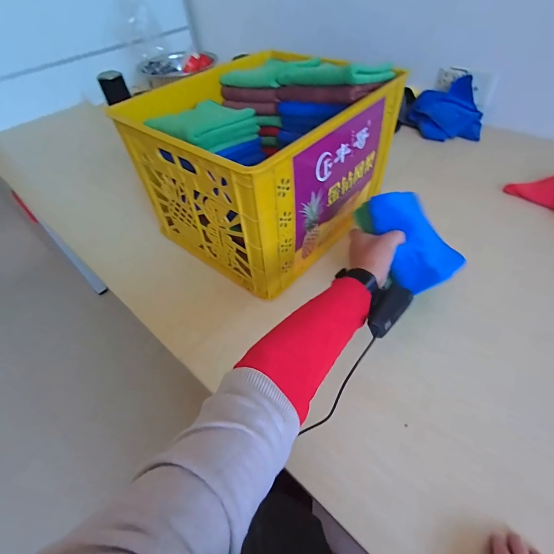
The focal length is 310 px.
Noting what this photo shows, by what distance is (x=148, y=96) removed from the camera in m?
0.642

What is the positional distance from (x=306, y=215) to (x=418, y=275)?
0.698ft

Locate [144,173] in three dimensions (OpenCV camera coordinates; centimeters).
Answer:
(-28.2, -22.0, 65.3)

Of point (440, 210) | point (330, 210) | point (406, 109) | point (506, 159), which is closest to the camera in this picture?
point (330, 210)

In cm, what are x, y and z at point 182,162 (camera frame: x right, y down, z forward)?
(-15.9, -19.4, 51.9)

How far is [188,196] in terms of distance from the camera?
22.98 inches

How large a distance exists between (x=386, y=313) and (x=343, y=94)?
423mm

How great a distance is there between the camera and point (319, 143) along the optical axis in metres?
0.476

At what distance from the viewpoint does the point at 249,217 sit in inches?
18.70

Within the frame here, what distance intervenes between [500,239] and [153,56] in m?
1.678

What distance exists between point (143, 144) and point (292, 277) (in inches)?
14.88

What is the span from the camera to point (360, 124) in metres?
0.555

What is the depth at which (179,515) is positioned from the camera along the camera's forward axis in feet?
0.547

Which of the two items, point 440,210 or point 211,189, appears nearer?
point 211,189

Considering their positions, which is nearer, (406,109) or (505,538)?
(505,538)

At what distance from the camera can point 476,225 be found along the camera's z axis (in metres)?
0.637

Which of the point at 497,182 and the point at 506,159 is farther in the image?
the point at 506,159

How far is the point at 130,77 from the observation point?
1555 mm

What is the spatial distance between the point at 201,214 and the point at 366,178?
0.375 meters

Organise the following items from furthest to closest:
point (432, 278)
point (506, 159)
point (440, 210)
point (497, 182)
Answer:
point (506, 159), point (497, 182), point (440, 210), point (432, 278)

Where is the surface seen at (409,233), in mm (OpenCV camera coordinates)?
(219, -72, 509)

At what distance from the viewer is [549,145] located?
100.4 centimetres

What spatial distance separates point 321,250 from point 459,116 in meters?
0.848
